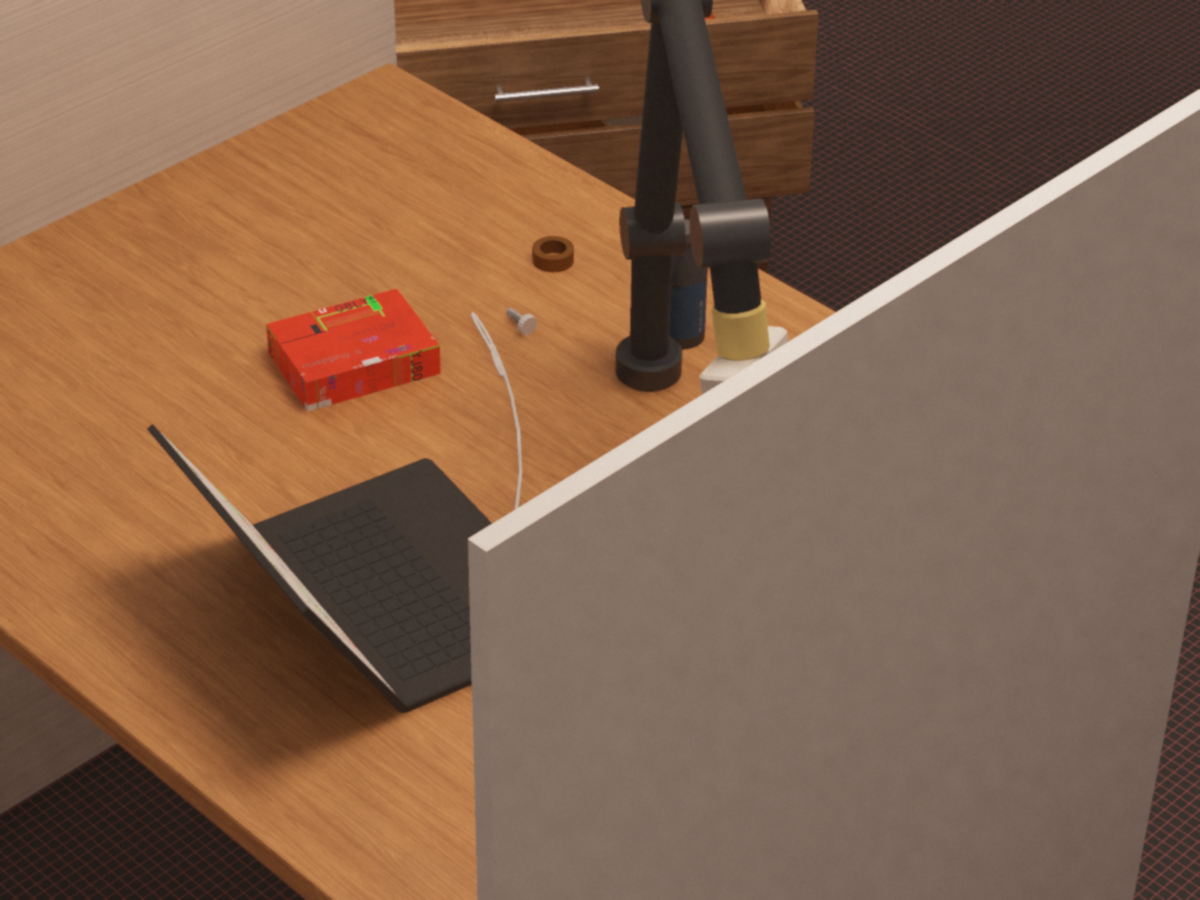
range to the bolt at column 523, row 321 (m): 3.21
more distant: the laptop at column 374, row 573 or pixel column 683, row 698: laptop at column 374, row 573
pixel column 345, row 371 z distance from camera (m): 3.10
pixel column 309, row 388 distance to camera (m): 3.09
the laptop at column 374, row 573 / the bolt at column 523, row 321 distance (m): 0.46
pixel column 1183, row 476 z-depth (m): 2.90
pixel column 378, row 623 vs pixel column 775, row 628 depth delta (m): 0.39
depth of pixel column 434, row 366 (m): 3.15
